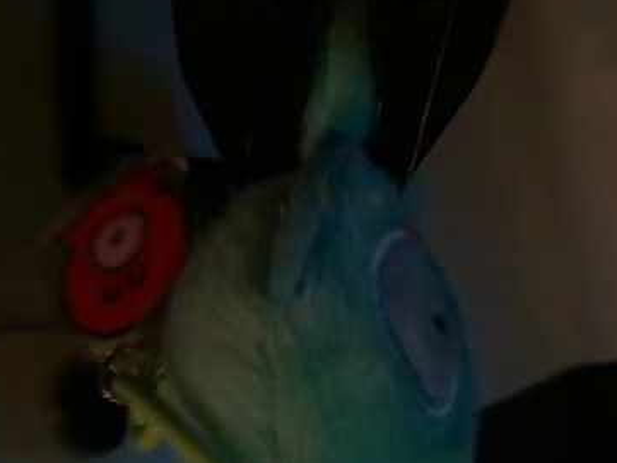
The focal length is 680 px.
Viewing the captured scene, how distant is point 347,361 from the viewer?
0.215ft

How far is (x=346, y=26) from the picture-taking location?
2.85 inches

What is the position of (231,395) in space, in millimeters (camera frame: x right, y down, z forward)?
(-8, 16, 65)

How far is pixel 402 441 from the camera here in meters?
0.069

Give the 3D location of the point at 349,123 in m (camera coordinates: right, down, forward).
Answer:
(0.004, -0.011, 0.073)

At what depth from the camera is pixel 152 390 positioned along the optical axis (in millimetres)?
71

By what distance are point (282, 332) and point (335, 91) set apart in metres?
0.026

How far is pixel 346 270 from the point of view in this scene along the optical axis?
2.64 inches

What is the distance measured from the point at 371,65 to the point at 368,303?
0.026 meters

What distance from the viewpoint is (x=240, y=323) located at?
0.065 meters

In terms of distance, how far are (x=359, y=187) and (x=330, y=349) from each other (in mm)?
17

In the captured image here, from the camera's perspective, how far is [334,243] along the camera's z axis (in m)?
0.067

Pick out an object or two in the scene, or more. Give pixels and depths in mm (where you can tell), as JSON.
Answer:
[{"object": "red round tag", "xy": [120, 245]}, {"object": "plush", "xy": [339, 381], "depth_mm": 65}]

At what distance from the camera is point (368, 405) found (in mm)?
66
